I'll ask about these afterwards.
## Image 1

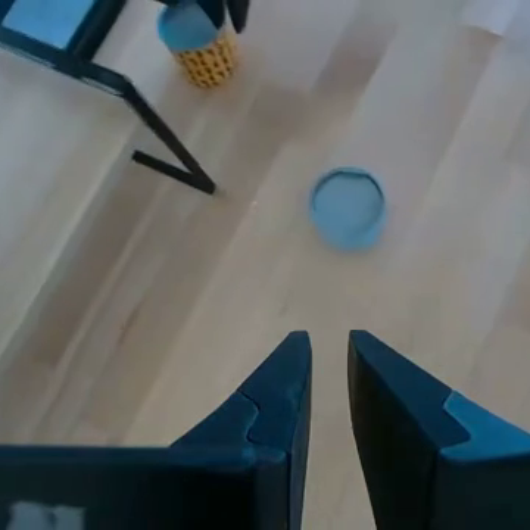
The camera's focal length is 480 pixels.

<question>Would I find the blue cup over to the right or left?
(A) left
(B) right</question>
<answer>B</answer>
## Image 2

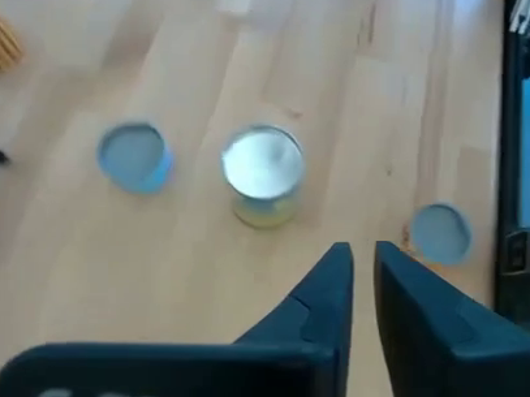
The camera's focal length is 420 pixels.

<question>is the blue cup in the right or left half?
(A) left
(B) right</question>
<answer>A</answer>
